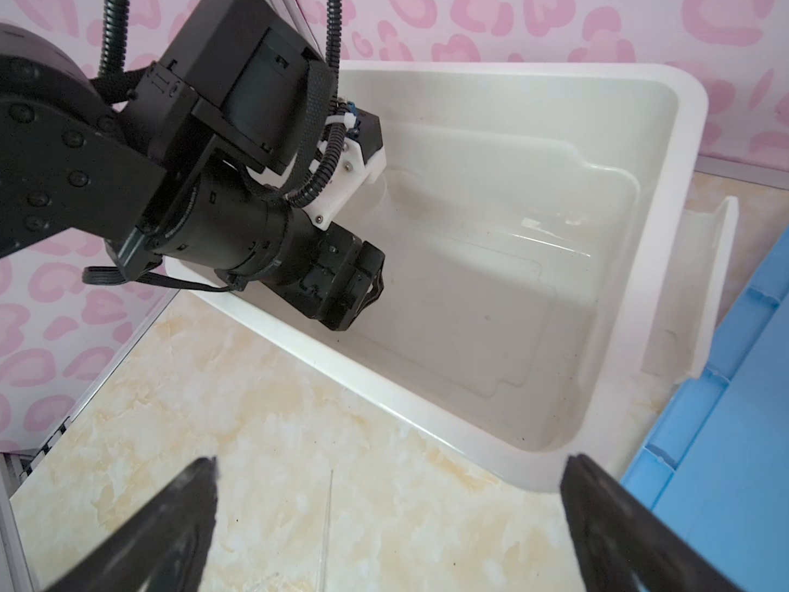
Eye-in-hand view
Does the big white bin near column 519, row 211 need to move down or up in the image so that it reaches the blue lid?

Down.

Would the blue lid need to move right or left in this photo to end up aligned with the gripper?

Left.

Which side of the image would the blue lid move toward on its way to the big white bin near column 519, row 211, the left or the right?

Left.

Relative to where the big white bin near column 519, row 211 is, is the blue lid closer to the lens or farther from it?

Closer.

